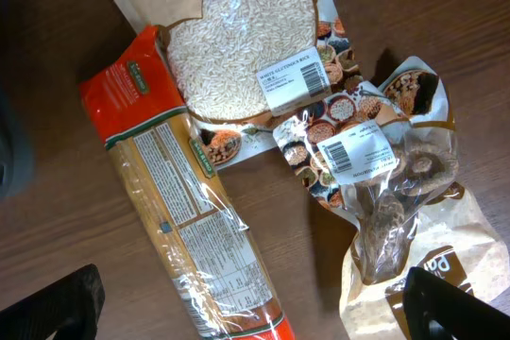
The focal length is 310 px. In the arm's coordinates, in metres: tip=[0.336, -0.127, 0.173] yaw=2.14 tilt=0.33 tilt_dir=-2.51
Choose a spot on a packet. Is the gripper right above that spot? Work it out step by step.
Packet: at (198, 232)
Spot straight below the gripper: (258, 187)
Gap right in the picture: about -0.045 m
Gap up in the picture: about -0.028 m
Picture right, in the arm's axes = (cos(yaw), sin(yaw)) = (cos(2.14), sin(2.14)) = (-0.539, 0.842)
Picture up, in the arm's axes = (-sin(yaw), cos(yaw)) = (-0.842, -0.539)
Move = gap right * picture right + gap up * picture up = -0.045 * (-0.539, 0.842) + (-0.028) * (-0.842, -0.539) = (0.048, -0.023) m
Target = tip + move = (0.336, -0.127) + (0.048, -0.023) = (0.384, -0.150) m
Length of the move = sqrt(0.048^2 + (-0.023)^2) = 0.053 m
Lined up (within 0.02 m)? 0.053 >= 0.02, so no
